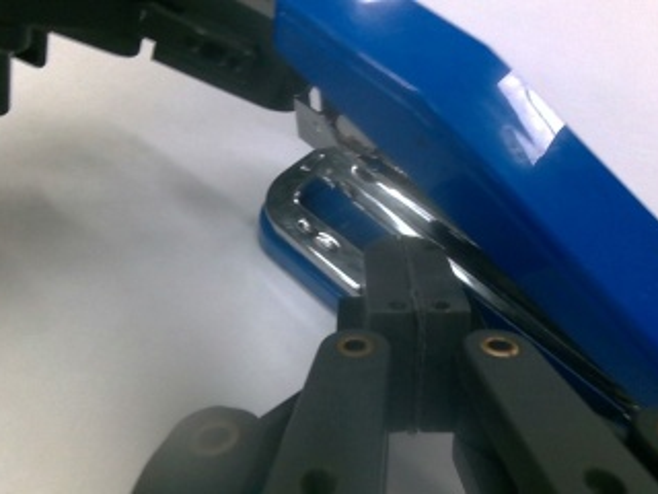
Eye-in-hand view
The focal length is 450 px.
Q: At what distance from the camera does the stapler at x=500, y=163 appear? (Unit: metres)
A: 0.070 m.
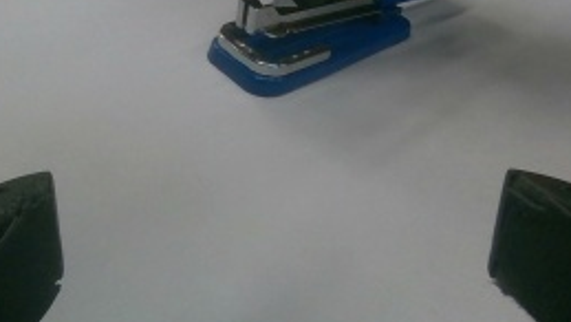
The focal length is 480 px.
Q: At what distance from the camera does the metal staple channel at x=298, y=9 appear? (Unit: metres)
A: 0.265 m.
